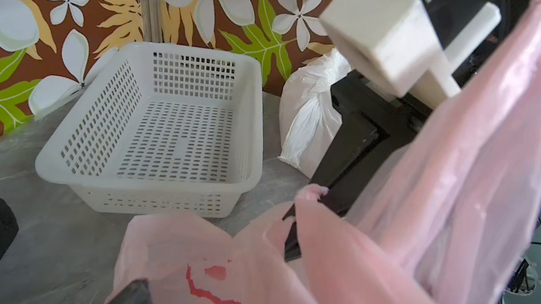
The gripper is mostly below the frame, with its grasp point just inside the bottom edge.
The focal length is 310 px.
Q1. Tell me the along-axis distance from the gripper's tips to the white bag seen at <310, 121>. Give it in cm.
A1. about 36.2 centimeters

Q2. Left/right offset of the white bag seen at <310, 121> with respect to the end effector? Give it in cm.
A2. 3.8 centimeters right

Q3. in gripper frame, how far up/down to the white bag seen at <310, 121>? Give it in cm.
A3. 12.4 centimeters down

